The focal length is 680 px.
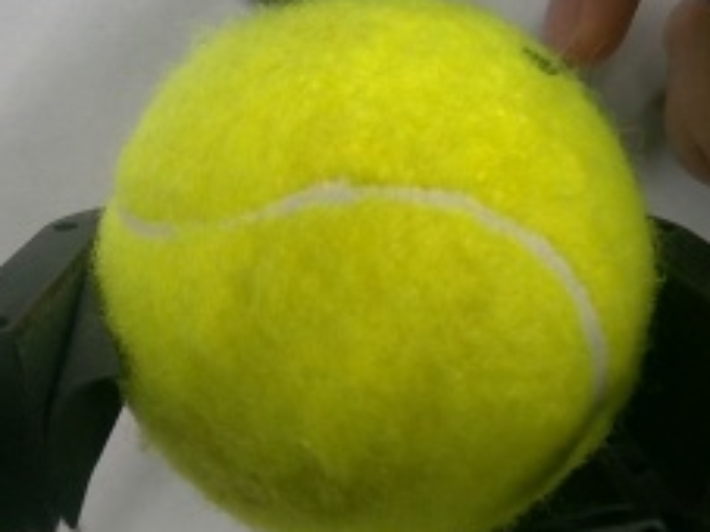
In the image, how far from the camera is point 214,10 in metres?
0.16

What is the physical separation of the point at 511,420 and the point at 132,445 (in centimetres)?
12.0

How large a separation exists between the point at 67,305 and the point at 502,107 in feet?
0.19

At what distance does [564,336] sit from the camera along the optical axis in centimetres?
7.1

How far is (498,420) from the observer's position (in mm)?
72

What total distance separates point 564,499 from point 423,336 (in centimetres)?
3.7

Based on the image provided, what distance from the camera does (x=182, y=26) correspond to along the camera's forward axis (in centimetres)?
15.6

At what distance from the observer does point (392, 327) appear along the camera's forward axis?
68 mm

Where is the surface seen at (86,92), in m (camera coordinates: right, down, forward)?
(-0.061, -0.039, 0.152)

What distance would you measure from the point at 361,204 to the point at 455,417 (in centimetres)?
2.4

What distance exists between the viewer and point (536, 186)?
0.227 feet

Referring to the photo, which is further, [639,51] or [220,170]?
[639,51]

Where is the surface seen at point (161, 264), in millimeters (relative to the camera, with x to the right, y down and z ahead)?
(-22, 0, 75)

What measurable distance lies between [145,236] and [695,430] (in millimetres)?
70

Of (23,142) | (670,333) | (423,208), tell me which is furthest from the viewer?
(23,142)

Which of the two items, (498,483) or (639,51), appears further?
(639,51)

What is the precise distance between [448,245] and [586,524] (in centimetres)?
4.4

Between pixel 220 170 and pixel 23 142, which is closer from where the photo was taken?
pixel 220 170

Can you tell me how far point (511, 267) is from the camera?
6.8 cm

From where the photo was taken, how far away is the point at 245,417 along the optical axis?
0.07m

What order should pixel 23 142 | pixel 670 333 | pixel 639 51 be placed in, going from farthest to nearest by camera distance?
pixel 639 51, pixel 23 142, pixel 670 333

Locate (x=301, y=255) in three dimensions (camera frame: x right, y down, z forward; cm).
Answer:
(-0.5, -0.1, 6.8)

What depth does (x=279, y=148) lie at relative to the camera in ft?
0.23
